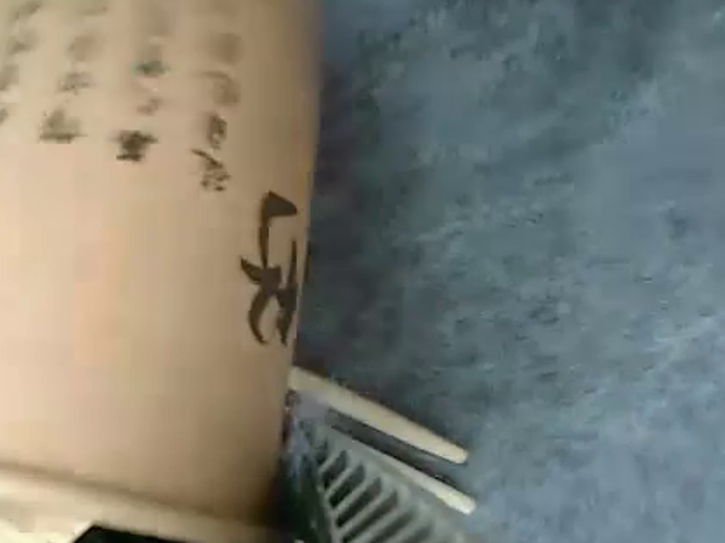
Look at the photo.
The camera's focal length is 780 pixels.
How far into the scene is the spot at pixel (x=444, y=198), counting from the camera? A rough figure will do. Say it as you would aloud.

seven inches

Depth estimate for the spot at pixel (x=389, y=136), please. A rough figure will do. Say it as you would aloud.

seven inches

Would you say the paper cup at (x=99, y=224) lies more than 3 inches from where the camera is?

yes

How far does the camera sit from the spot at pixel (x=628, y=431)? A rough figure will do. Say it as you would aloud.

eight inches

Compare the depth of the spot at pixel (x=627, y=80) and the spot at pixel (x=413, y=380). Which is farther?

the spot at pixel (x=413, y=380)

